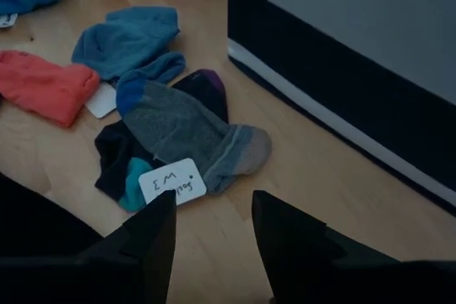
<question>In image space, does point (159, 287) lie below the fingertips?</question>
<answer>Yes.</answer>
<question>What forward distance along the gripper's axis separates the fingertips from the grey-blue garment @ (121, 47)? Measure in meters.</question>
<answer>The fingertips would draw level with the grey-blue garment @ (121, 47) after a forward move of 0.226 meters.</answer>
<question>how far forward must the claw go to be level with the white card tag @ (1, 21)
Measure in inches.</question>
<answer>For the fingertips to be even with the white card tag @ (1, 21), the arm must advance 11.1 inches.</answer>
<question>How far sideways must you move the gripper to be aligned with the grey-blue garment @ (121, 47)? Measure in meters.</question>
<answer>Laterally, the grey-blue garment @ (121, 47) lies away from the gripper tips by 0.085 meters to the left.</answer>
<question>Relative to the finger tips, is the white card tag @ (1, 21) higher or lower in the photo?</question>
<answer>The white card tag @ (1, 21) is higher in the photo.</answer>
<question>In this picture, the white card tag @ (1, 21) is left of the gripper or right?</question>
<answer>The lateral correction needed for the white card tag @ (1, 21) is to the left.</answer>
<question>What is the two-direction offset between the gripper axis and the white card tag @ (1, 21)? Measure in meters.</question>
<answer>Aligning the claw with the white card tag @ (1, 21) in the end effector's frame takes 0.246 meters to the left and 0.089 meters up.</answer>
